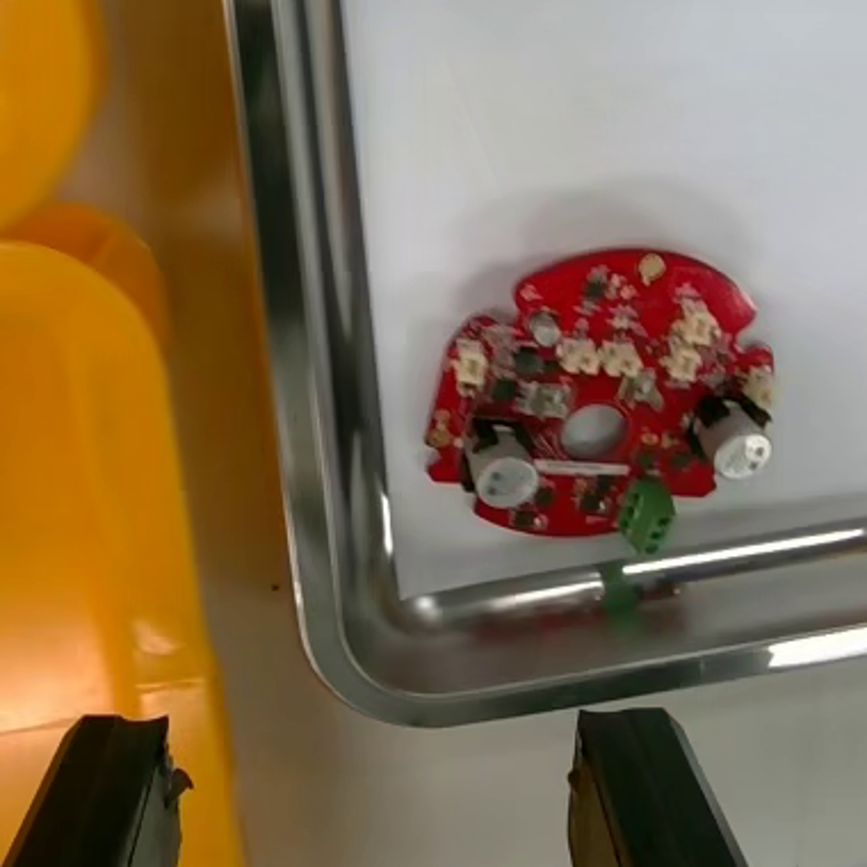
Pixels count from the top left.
- How wide do my fingers need to spread to hold the board? Round it. Tell me briefly.
- A grasp on the board requires a jaw opening of about 9 cm.
